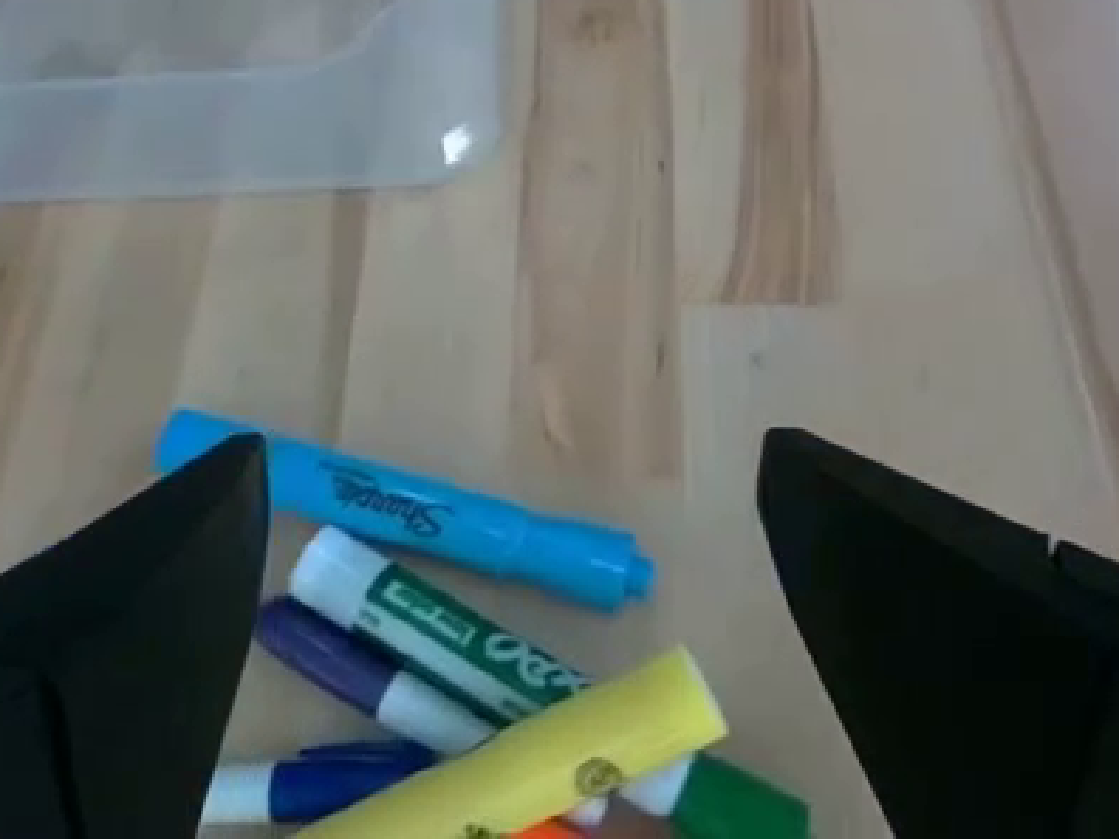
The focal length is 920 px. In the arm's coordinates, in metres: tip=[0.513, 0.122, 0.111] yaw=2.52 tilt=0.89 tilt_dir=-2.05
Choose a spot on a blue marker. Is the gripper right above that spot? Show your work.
Blue marker: at (402, 509)
Spot straight below the gripper: (587, 652)
Gap right in the image ≈ -0.038 m
Gap up in the image ≈ 0.029 m
Image right, in the arm's axes = (cos(yaw), sin(yaw)) = (cos(2.52), sin(2.52)) = (-0.813, 0.582)
Image up, in the arm's axes = (-sin(yaw), cos(yaw)) = (-0.582, -0.813)
Move = gap right * image right + gap up * image up = -0.038 * (-0.813, 0.582) + 0.029 * (-0.582, -0.813) = (0.014, -0.046) m
Goal = tip + move = (0.513, 0.122) + (0.014, -0.046) = (0.527, 0.076) m
Distance to move = sqrt(0.014^2 + (-0.046)^2) = 0.048 m
Lined up (within 0.02 m)? 0.048 >= 0.02, so no
